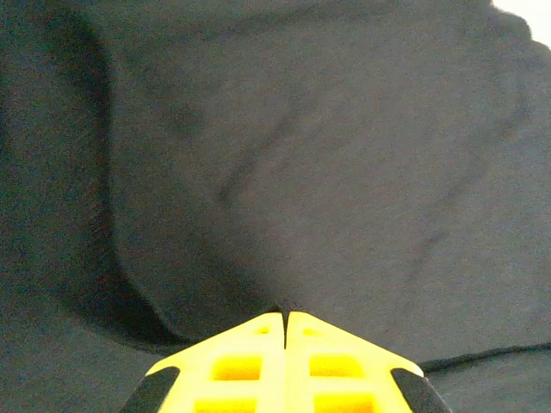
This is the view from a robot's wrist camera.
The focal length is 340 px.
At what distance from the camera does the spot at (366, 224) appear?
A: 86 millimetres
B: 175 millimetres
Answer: B
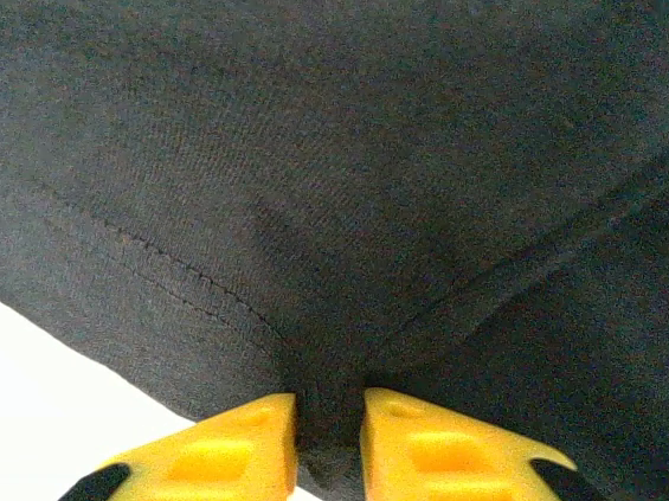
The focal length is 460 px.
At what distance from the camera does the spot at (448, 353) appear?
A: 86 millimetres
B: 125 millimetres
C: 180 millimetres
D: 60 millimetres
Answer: A
